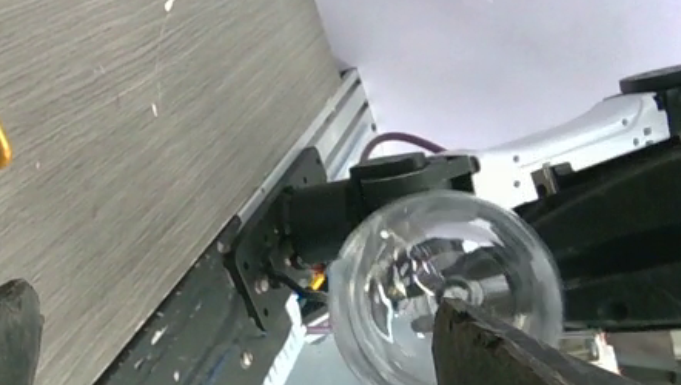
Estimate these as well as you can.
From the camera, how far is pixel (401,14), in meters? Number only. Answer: 0.744
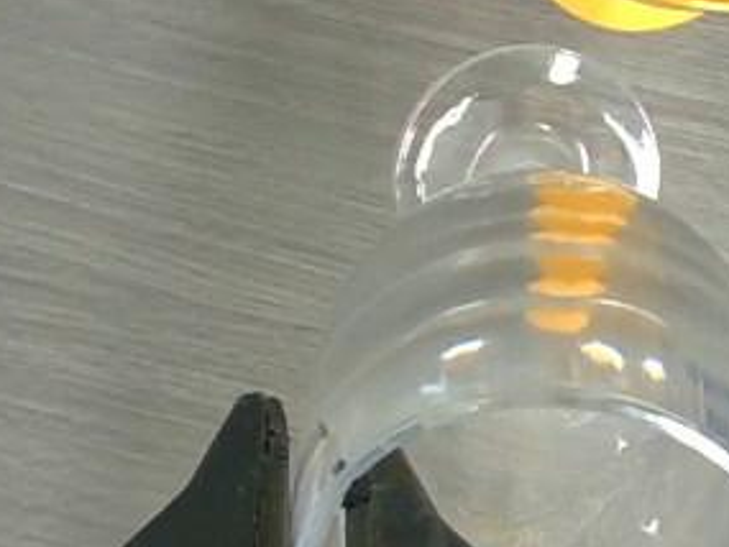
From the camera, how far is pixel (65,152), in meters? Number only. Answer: 0.355
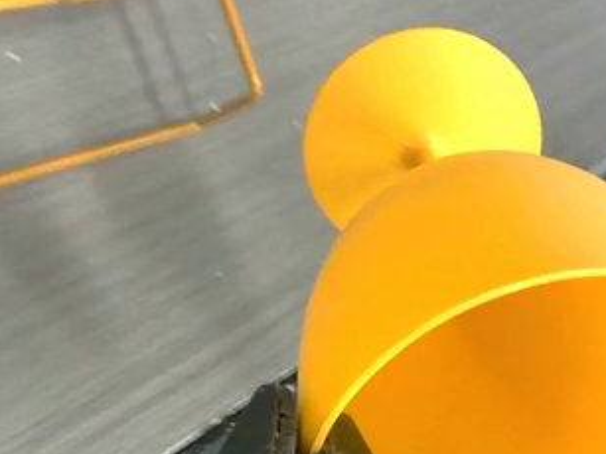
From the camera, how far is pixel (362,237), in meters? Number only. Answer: 0.138
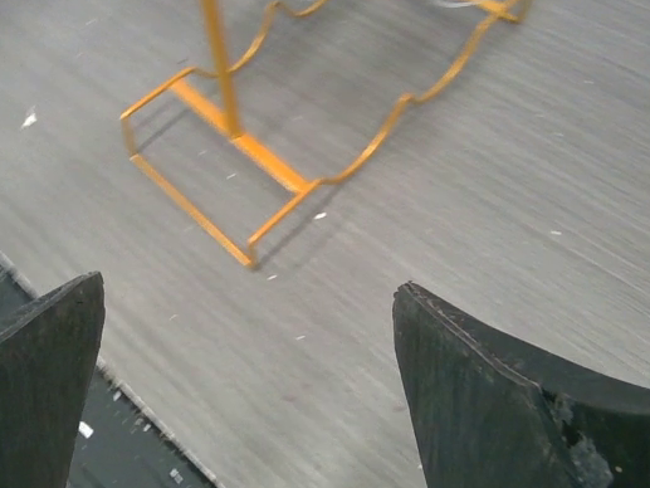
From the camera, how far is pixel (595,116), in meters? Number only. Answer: 0.475
